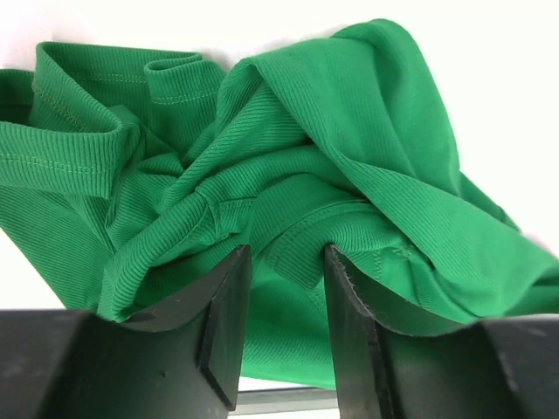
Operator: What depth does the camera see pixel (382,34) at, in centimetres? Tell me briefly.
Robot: The camera is 15.2 cm from pixel (382,34).
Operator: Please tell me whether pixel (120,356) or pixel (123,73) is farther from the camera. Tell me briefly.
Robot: That's pixel (123,73).
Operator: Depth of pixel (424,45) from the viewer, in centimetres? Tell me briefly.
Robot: Depth: 18.7 cm.
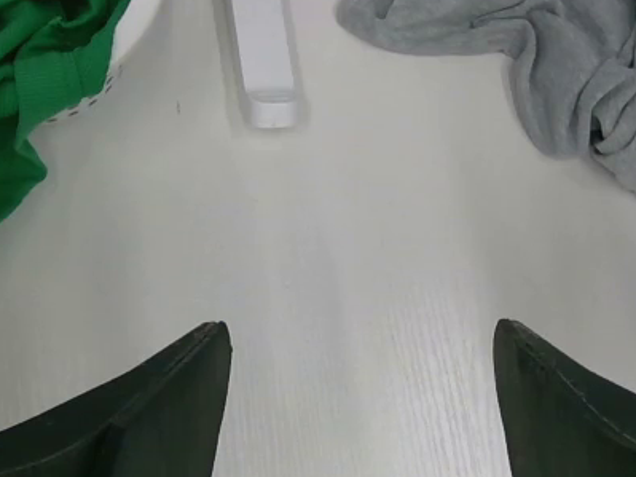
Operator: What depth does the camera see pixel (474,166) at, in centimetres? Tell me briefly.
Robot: The camera is 38.3 cm from pixel (474,166).
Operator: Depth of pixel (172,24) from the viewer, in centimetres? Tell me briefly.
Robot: Depth: 36.7 cm.
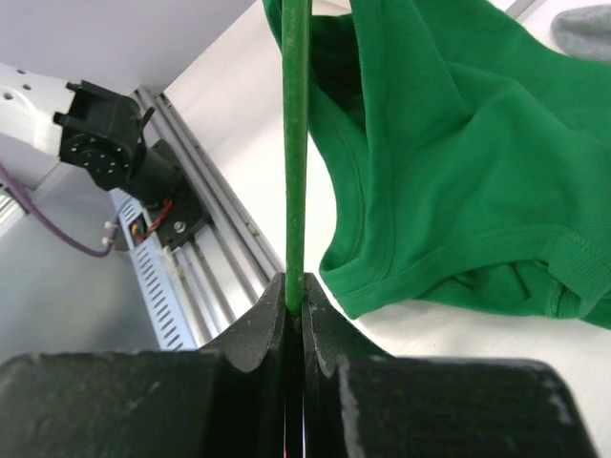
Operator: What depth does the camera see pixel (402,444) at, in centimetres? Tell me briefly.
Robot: The camera is 3.0 cm from pixel (402,444).
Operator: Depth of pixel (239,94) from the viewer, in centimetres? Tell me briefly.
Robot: Depth: 52.3 cm.
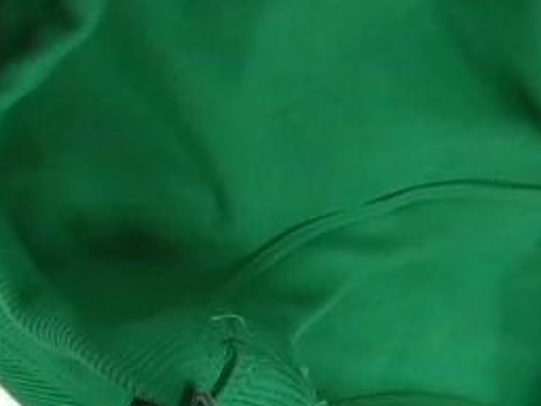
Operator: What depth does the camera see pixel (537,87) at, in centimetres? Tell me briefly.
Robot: The camera is 19.9 cm from pixel (537,87).
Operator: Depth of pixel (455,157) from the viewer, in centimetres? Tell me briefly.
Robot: Depth: 21.7 cm.
